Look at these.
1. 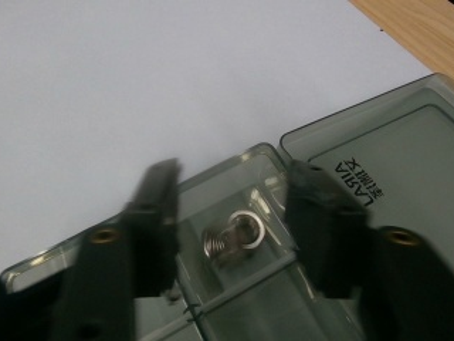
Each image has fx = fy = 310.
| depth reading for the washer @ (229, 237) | 6.3 inches. |
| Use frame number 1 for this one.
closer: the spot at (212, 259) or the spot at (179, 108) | The spot at (212, 259). |
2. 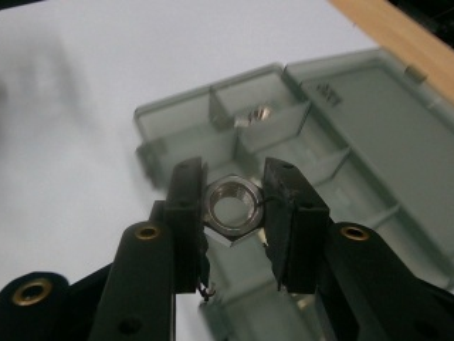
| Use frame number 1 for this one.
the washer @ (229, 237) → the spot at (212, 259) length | 0.5 inches. |
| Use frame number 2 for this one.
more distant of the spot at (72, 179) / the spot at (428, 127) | The spot at (428, 127). |
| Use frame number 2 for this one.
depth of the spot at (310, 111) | 9.9 inches. |
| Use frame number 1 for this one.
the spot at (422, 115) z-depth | 7.9 inches. |
